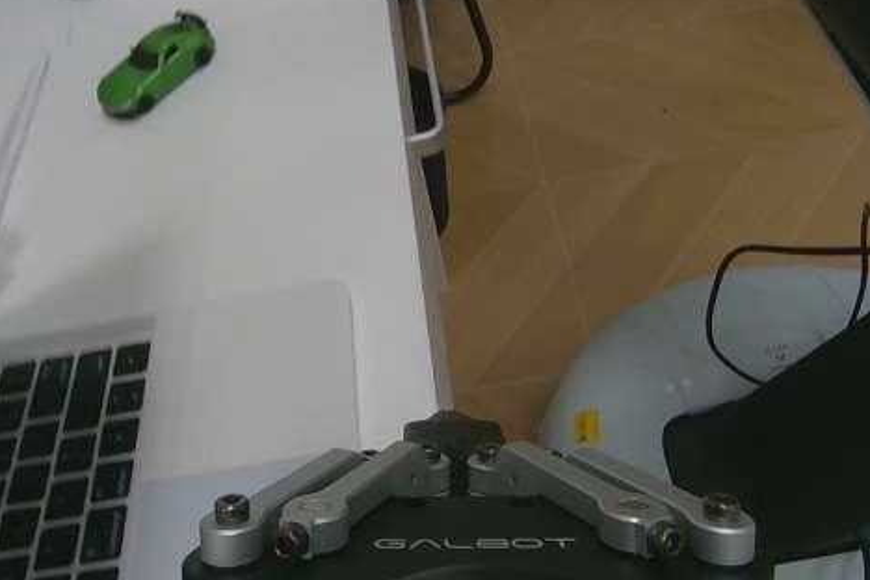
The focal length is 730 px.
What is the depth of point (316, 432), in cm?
29.7
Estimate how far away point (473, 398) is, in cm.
100.6
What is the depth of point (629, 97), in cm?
130.0
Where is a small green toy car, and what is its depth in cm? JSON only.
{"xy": [181, 45], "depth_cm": 45.2}
